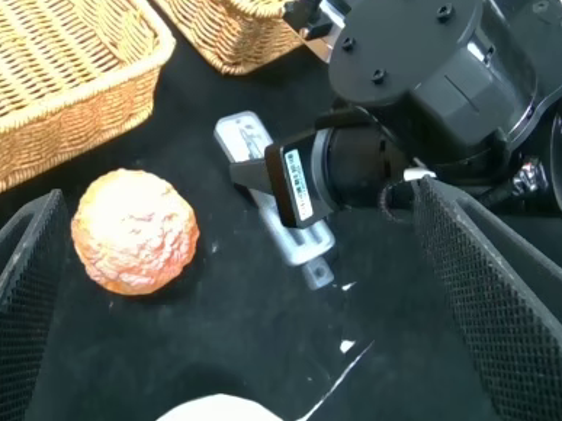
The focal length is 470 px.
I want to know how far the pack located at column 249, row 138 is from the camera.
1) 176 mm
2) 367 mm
2) 367 mm
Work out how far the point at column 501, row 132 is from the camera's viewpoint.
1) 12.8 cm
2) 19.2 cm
2) 19.2 cm
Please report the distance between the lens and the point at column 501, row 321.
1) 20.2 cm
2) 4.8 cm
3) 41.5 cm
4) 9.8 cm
4) 9.8 cm
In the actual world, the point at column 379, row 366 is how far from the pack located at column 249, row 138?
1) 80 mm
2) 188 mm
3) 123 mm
2) 188 mm
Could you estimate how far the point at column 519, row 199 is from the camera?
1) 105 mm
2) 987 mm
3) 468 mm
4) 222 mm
4) 222 mm
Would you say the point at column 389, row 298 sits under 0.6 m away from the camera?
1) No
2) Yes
2) Yes
